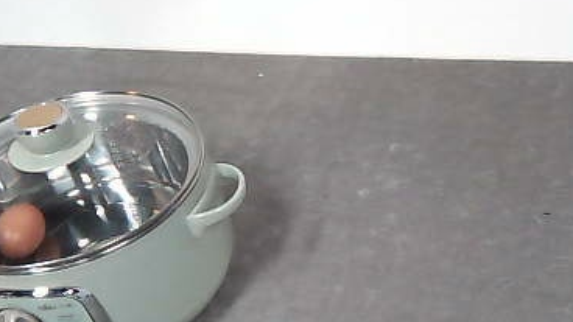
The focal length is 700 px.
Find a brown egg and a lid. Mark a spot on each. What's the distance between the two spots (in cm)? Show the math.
Brown egg: at (19, 231), depth ≈ 62.8 cm
Lid: at (78, 173), depth ≈ 65.5 cm
Offset in the image plane ≈ 7.0 cm
Depth offset = 65.5 − 62.8 = 2.7 cm
Total distance = √(offset in the image plane² + depth offset²) = √(7.0² + 2.7²) = 7.5 cm
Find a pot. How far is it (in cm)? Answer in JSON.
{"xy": [78, 227], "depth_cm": 67.3}
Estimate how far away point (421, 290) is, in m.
0.629
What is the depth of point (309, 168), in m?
0.767
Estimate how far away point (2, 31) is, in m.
1.048
